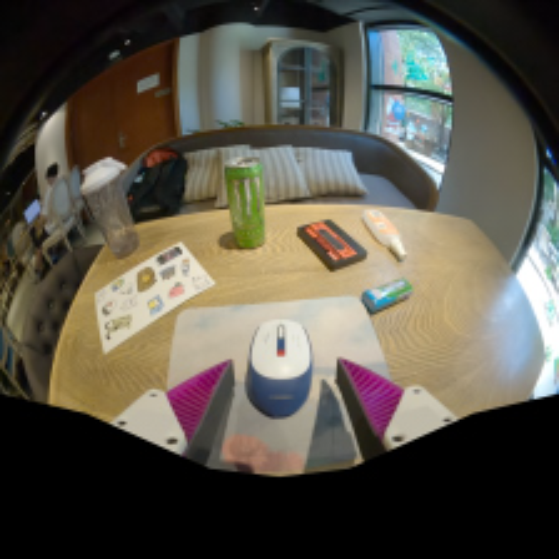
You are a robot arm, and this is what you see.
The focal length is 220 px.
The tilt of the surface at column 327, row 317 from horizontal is 2 deg.
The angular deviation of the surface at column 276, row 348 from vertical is 83 deg.
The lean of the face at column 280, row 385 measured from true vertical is 58 deg.
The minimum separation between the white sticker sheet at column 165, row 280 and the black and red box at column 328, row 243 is 17.0 centimetres.
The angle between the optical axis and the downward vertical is 44 deg.
